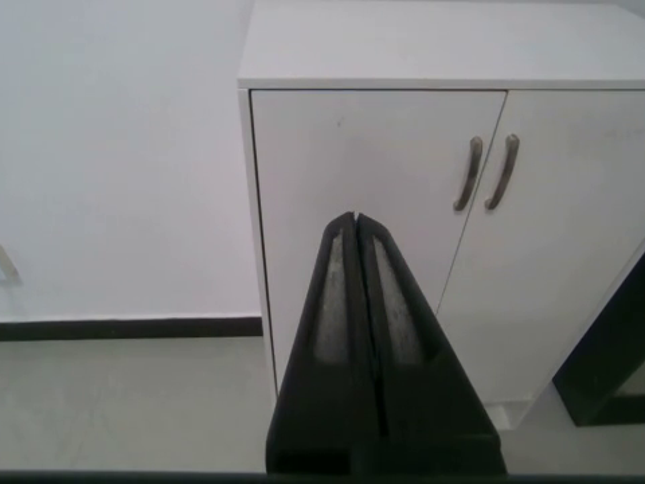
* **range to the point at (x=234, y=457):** 962mm.
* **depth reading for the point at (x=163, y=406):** 1035mm.
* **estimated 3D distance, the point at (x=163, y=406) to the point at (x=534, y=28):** 1037mm.
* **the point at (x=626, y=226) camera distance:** 590mm.
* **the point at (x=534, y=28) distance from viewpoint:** 558mm.
